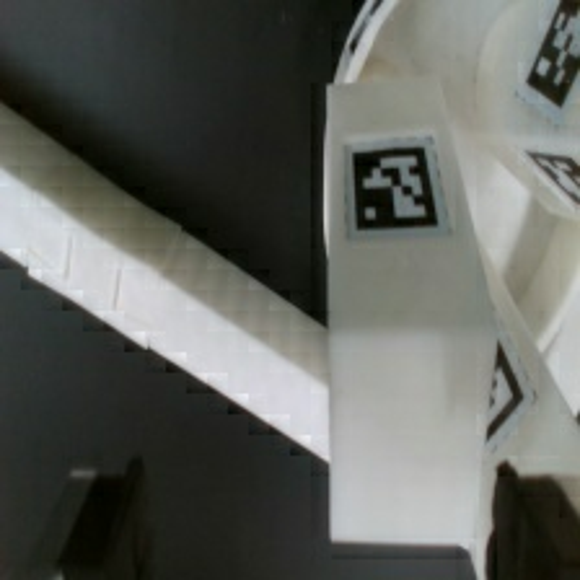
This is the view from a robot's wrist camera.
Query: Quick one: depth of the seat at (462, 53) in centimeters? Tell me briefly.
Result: Roughly 16.1 centimetres.
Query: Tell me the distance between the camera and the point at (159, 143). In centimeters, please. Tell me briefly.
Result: Depth: 18.2 centimetres.
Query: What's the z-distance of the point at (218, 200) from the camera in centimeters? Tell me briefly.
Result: Its depth is about 18.8 centimetres.
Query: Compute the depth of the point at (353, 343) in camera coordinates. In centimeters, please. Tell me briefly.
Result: Its depth is about 9.0 centimetres.
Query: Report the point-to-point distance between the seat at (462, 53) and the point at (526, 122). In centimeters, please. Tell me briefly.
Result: Just about 5.1 centimetres.
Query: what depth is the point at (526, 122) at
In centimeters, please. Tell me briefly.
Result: Roughly 11.7 centimetres.
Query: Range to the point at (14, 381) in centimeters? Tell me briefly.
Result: The depth is 21.6 centimetres.
